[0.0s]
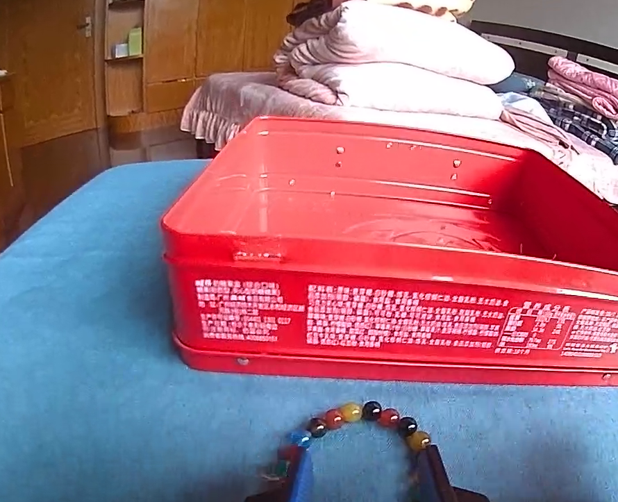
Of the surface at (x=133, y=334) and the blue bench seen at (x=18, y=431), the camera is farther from the surface at (x=133, y=334).
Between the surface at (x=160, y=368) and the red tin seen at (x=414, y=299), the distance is 0.117m.
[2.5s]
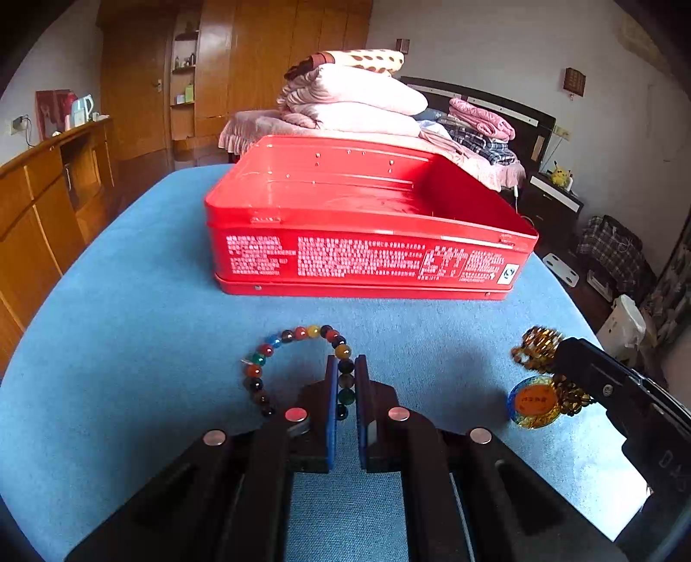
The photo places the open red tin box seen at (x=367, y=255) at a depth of 0.164m.
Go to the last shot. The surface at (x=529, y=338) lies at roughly 0.124m from the camera.
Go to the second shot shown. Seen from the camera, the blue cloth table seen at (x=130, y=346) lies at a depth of 0.130m.
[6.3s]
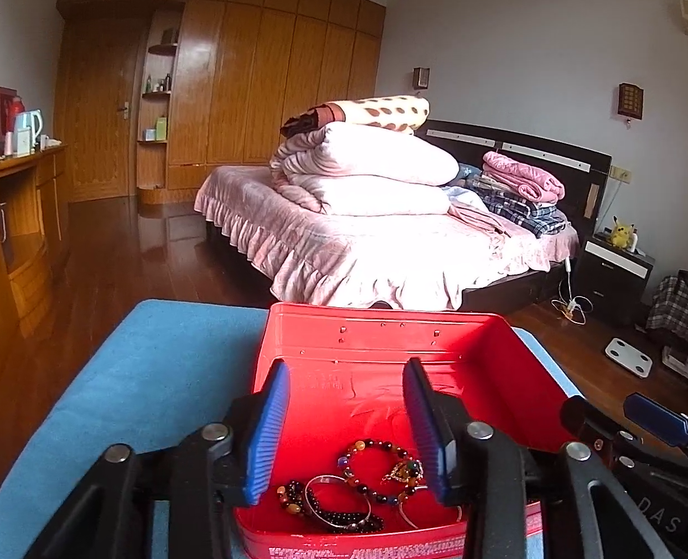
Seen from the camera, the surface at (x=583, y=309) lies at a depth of 1.755m.
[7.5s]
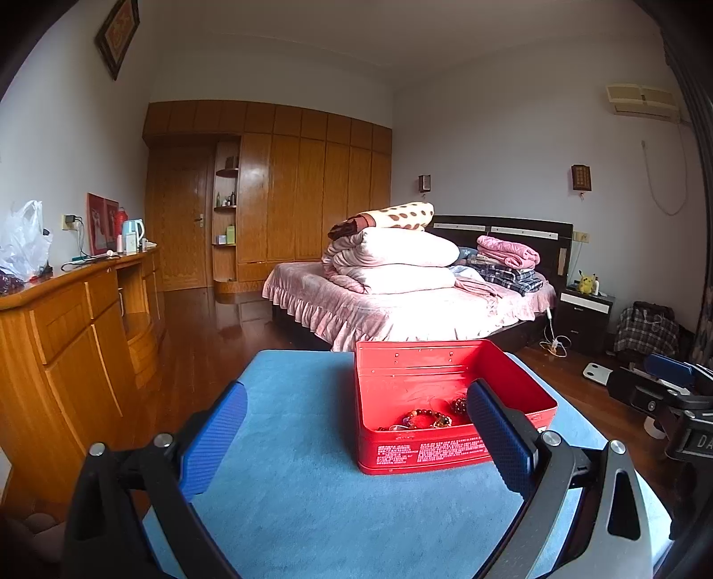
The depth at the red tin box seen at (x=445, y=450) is 0.250m.
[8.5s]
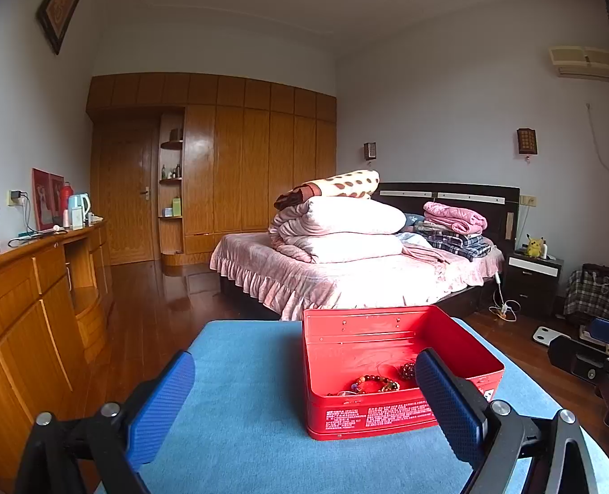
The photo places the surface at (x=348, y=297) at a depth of 1.073m.
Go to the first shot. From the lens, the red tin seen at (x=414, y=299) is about 0.159m away.
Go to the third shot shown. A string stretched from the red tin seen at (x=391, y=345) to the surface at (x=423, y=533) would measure 0.232m.
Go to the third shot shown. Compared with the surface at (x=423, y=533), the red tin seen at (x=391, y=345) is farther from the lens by 0.224m.
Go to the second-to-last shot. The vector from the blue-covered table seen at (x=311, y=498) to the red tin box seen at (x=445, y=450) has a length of 0.148m.
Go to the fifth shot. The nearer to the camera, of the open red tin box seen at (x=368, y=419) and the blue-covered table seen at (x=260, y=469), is the blue-covered table.
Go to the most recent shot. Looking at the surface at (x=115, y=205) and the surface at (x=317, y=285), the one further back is the surface at (x=115, y=205).
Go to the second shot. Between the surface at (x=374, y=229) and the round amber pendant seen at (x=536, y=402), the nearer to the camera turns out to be the round amber pendant seen at (x=536, y=402).
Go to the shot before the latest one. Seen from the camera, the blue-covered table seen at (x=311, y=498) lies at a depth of 0.221m.
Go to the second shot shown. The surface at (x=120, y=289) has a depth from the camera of 0.162m.
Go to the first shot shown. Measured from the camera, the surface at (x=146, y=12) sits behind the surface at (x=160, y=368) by 2.538m.
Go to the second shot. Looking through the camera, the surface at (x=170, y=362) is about 0.130m away.
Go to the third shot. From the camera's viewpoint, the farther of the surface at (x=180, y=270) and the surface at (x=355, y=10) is the surface at (x=355, y=10).
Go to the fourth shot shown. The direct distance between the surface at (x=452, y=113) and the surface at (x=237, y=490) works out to 3.933m.
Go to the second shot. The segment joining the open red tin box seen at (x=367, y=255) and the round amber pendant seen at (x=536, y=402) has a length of 0.133m.
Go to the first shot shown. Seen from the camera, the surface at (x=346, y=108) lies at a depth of 1.099m.
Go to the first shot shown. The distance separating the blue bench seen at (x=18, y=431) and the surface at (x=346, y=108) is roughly 1.080m.
